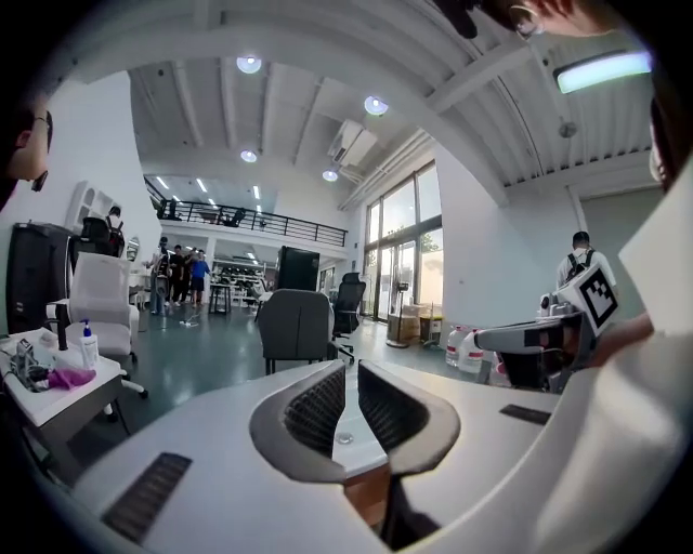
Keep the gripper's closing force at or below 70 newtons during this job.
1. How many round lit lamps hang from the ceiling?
Four round lamps
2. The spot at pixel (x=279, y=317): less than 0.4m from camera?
No
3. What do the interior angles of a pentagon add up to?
The interior angles of a pentagon add up to 540 degrees.
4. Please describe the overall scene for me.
This is a fisheye view of a large, bright indoor space with white walls, a greenish floor and an upper level behind a dark barrier. A gripper's two dark ribbed fingers are in the foreground, with office chairs and a small cluttered table beyond them. Several people stand in the background, and tall windows let in daylight.
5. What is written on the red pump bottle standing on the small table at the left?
The pump bottle on that table is white with a blue top, not red, and its writing is too small to read.
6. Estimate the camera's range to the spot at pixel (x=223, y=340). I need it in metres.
Roughly 1.91m
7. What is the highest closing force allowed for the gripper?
The closing force may be at most 70 newtons.
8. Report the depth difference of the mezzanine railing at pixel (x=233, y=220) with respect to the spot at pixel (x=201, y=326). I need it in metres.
Roughly 2.87m
